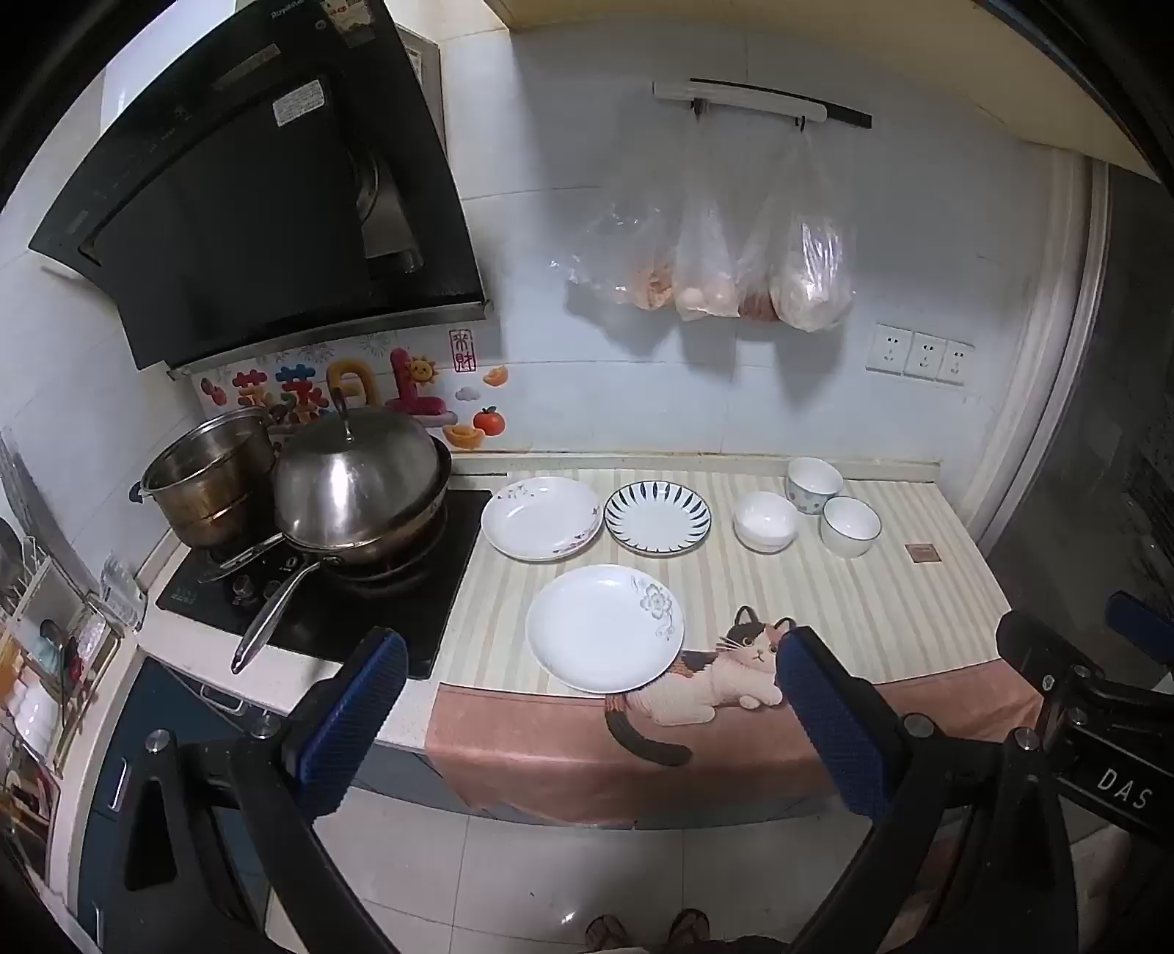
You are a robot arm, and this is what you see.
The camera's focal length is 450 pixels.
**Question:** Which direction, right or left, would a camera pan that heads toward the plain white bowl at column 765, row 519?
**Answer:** right

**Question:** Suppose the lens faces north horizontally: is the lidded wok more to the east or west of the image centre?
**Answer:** west

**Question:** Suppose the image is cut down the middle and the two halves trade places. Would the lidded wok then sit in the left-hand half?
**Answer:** no

